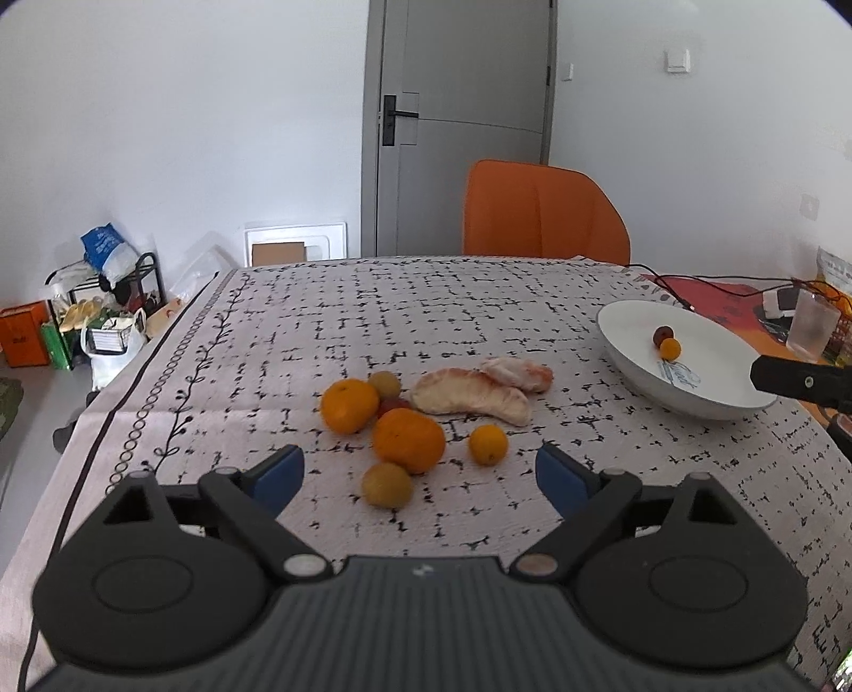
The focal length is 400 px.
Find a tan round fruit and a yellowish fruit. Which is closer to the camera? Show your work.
Tan round fruit: at (386, 484), depth ≈ 20.1 cm
Yellowish fruit: at (486, 443), depth ≈ 23.3 cm
Comparison: 20.1 < 23.3
Answer: tan round fruit
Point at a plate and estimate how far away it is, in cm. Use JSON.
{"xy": [708, 382], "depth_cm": 32.4}
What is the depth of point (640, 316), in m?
0.390
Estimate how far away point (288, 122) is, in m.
1.399
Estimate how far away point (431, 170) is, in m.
1.633
